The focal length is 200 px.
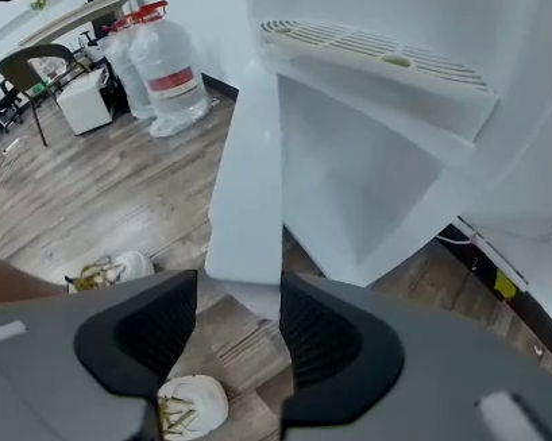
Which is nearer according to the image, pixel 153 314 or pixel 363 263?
pixel 153 314

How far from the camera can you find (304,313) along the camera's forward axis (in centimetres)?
8.7

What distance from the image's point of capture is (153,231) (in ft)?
1.754

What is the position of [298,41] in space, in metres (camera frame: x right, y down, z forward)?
(0.025, -0.141, 0.126)

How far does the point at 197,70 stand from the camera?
664 millimetres

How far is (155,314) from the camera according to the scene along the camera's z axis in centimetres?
6.7

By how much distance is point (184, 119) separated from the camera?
74.9 cm

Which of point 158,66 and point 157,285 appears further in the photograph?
point 158,66

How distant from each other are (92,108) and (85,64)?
2.698m

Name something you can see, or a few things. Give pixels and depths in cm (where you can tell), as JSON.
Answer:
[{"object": "door", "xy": [246, 174]}, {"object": "drip tray", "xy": [377, 54], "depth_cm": 10.5}]

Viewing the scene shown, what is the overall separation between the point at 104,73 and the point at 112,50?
45.7cm

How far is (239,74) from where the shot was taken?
701 mm

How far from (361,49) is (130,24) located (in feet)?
3.490

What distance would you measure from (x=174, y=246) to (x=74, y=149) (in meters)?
1.004

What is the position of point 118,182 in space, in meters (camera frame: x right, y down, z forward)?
(-0.604, -0.122, 0.631)

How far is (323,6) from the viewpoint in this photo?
0.124 meters

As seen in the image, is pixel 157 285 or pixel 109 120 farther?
pixel 109 120

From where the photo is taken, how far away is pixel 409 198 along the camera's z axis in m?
0.223
